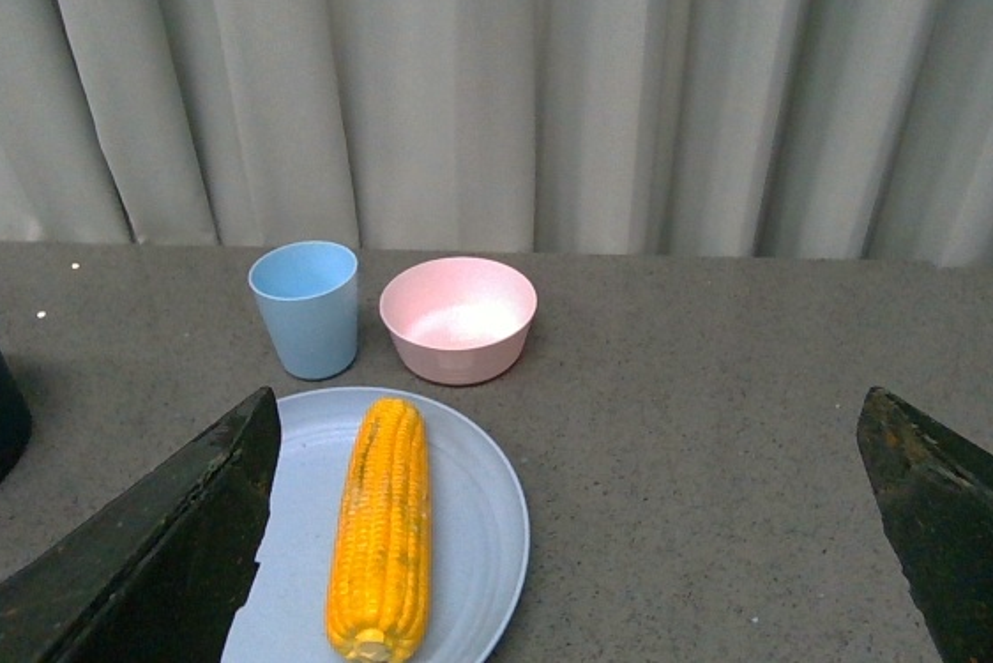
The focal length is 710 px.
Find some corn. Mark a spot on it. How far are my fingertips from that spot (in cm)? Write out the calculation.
Where the fingertips would meet: at (552, 405), depth ~ 10.0 cm
Corn: at (377, 610), depth ~ 32.2 cm
Ahead = object depth - fingertip depth = 32.2 - 10.0 = 22.2 cm
Right of the fingertips ~ -6.3 cm
Down from the fingertips ~ 14.5 cm
Total distance = sqrt(ahead**2 + right**2 + down**2) = sqrt(22.2**2 + (-6.3)**2 + 14.5**2) = 27.3 cm
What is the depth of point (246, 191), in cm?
68.1
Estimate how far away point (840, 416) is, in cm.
49.5
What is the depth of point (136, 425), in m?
0.494
